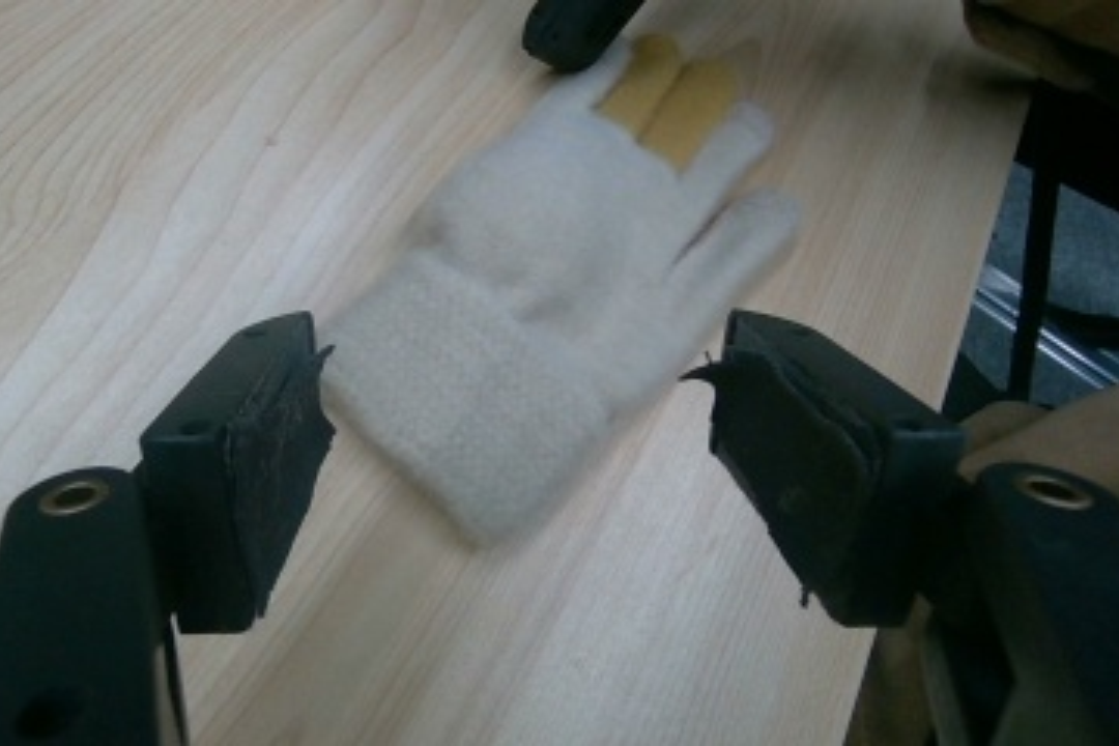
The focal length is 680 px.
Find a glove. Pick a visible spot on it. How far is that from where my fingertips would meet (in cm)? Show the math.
Where the fingertips would meet: at (505, 344), depth ≈ 10.8 cm
Glove: at (570, 278), depth ≈ 19.4 cm
Ahead = object depth − fingertip depth = 19.4 − 10.8 = 8.6 cm
Right of the fingertips ≈ 2.2 cm
Down from the fingertips ≈ -2.3 cm
Distance = √(ahead² + right² + down²) = √(8.6² + 2.2² + (-2.3)²) = 9.2 cm
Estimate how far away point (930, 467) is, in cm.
7.0
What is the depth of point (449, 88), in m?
0.240
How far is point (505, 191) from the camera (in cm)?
19.1
